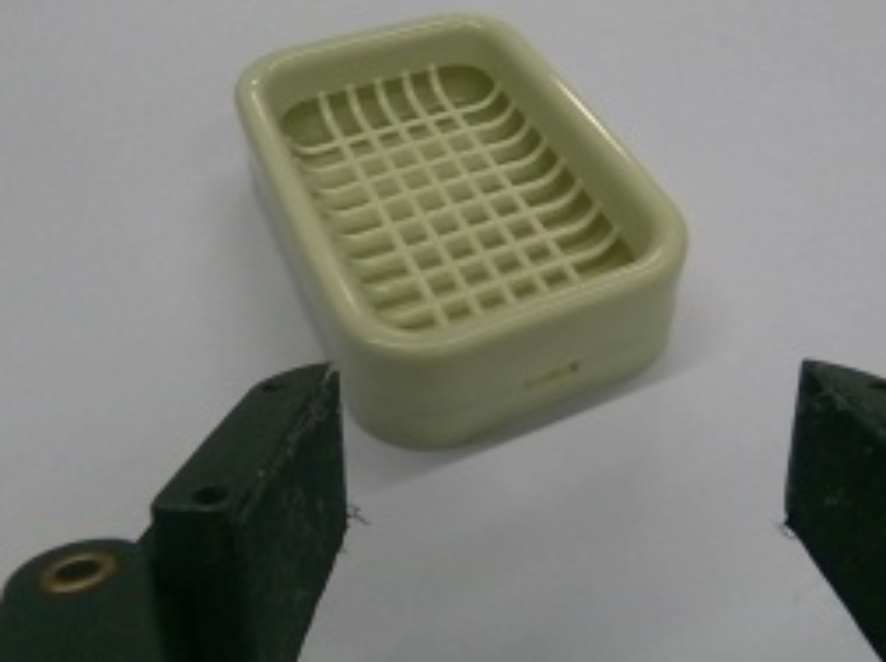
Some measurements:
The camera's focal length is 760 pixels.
<question>Quick check: the soap dish wider than 4 centimeters? Yes or no?</question>
<answer>Yes.</answer>
<question>distance from camera to the soap dish? (Unit: cm) No need to be exact. Just the number.</question>
<answer>20</answer>
